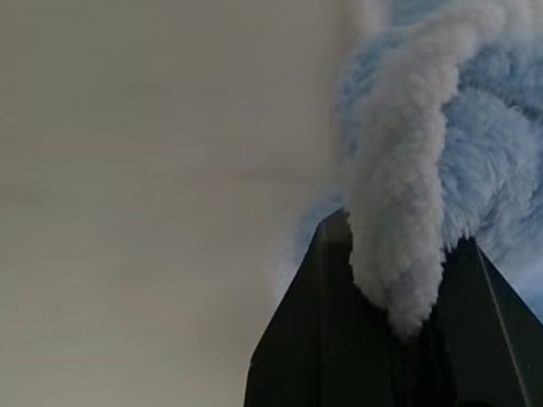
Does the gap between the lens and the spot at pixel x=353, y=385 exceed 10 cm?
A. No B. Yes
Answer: A. No
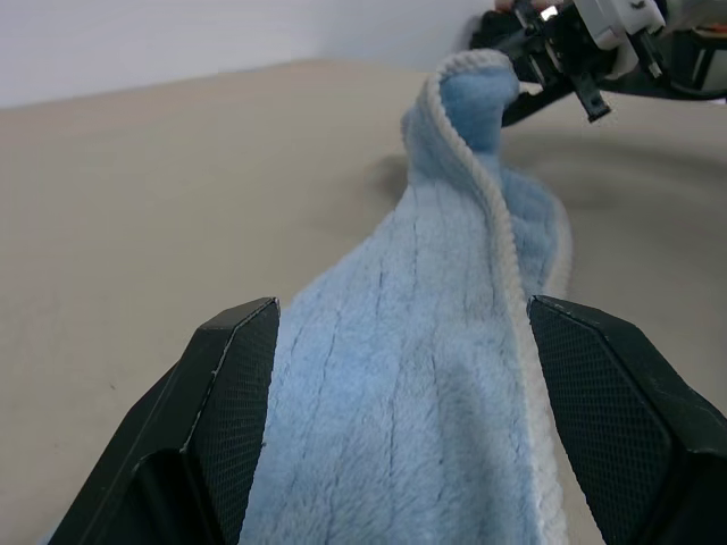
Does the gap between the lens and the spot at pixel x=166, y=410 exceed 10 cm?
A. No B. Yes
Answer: A. No
